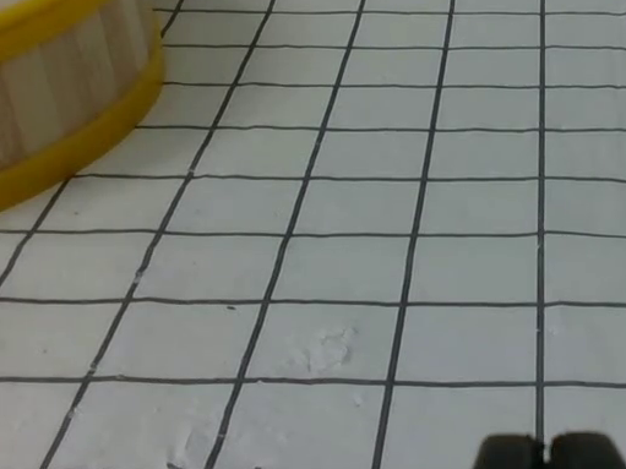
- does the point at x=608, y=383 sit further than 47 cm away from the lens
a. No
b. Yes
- a
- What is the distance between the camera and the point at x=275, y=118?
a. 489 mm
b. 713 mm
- a
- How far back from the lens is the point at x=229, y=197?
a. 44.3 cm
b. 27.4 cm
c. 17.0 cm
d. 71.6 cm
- a
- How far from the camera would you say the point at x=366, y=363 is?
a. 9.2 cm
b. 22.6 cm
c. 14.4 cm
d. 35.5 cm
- d
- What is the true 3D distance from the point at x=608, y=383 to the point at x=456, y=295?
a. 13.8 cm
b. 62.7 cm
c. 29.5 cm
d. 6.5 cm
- d
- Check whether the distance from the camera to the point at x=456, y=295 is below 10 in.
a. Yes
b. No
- b
